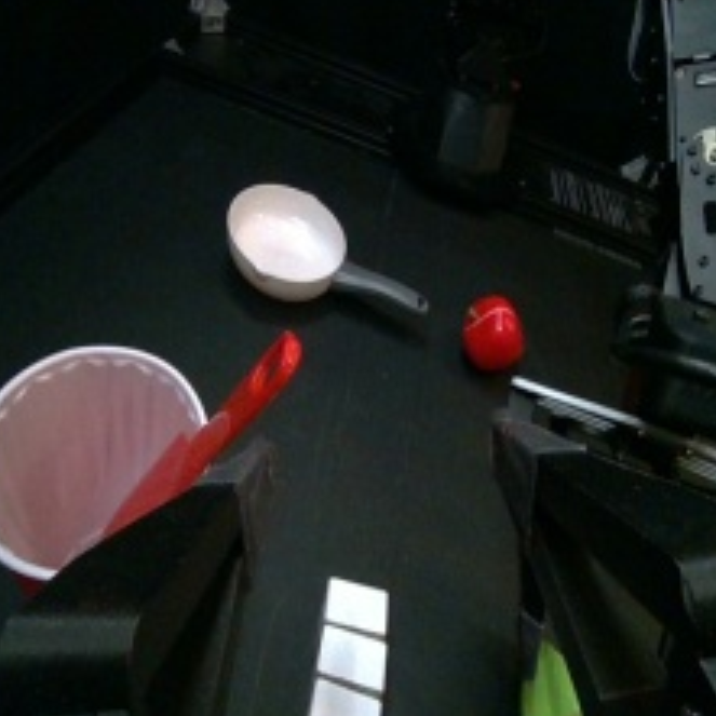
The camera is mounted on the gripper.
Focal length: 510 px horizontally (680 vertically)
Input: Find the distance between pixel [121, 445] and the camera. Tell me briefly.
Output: Depth: 28.5cm.
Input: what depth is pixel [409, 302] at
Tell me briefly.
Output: That's 50.4cm.
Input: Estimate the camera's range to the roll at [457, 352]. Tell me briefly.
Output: No roll in view, so I can't say.
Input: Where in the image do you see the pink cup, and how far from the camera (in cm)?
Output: [92, 461], 28.1cm
